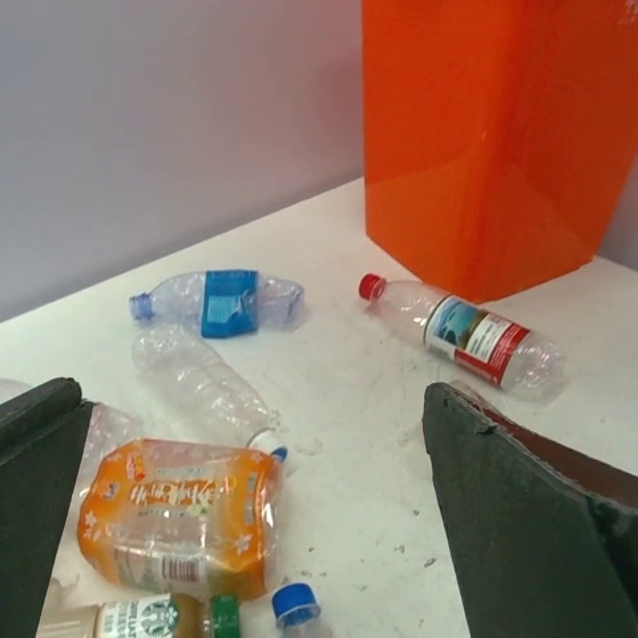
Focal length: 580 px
Compared with the jaws, the crushed orange-labelled bottle at pixel (182, 516) is off to the left.
From where the picture was taken, the crushed orange-labelled bottle at pixel (182, 516) is about 42cm away.
